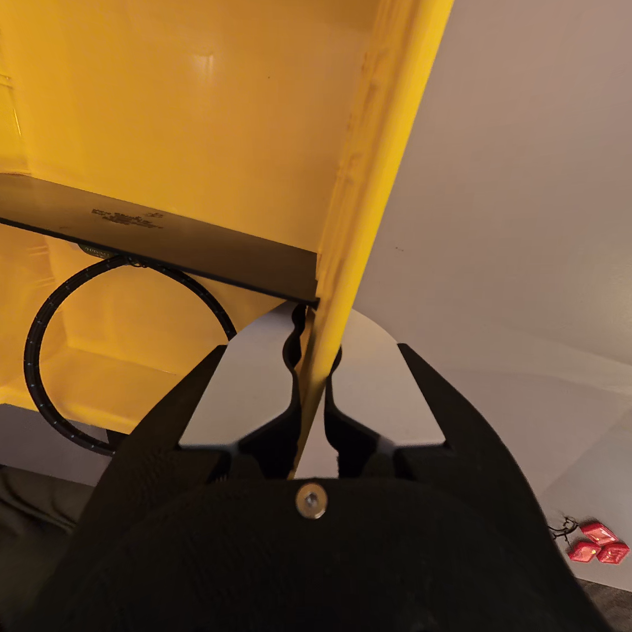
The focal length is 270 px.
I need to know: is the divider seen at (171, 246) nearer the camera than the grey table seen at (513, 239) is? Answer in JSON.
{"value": true}
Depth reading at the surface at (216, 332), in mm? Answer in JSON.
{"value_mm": 198}
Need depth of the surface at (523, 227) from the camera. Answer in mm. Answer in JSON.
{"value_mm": 150}
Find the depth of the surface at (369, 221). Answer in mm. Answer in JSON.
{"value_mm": 71}
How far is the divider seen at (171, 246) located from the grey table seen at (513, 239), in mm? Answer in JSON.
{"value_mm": 180}
